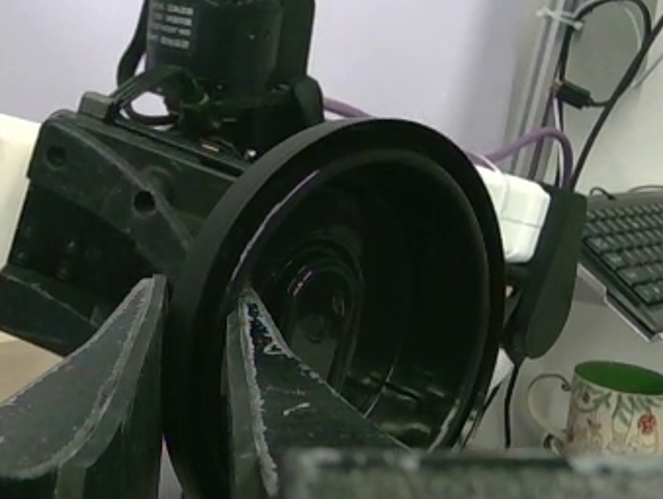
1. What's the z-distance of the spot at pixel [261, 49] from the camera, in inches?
About 11.8in
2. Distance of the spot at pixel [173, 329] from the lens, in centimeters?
About 12.6cm
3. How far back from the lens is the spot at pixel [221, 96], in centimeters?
About 29.9cm
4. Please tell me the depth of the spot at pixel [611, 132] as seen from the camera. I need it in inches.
About 37.4in
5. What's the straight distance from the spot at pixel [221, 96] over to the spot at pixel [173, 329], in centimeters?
About 18.8cm
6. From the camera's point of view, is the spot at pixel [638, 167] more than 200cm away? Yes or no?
No
